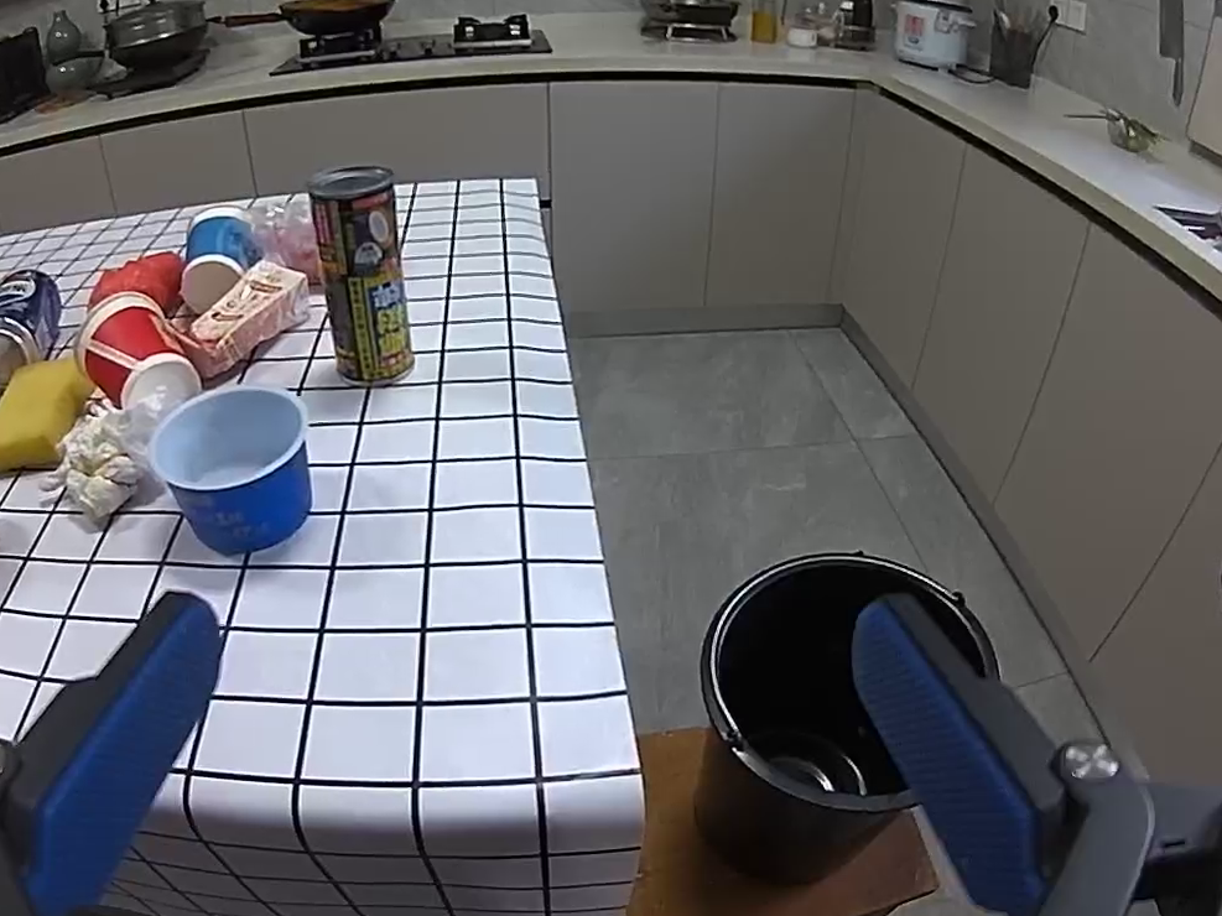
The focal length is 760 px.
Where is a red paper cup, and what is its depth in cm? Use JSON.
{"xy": [128, 350], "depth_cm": 41.6}
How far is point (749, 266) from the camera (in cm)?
204.9
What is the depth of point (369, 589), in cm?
33.3
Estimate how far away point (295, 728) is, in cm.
27.1
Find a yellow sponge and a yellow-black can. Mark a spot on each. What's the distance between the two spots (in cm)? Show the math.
Yellow sponge: at (45, 395), depth ≈ 43.4 cm
Yellow-black can: at (354, 217), depth ≈ 41.2 cm
Offset across the image ≈ 24.7 cm
Depth offset = 43.4 − 41.2 = 2.2 cm
Distance = √(offset across the image² + depth offset²) = √(24.7² + 2.2²) = 24.8 cm
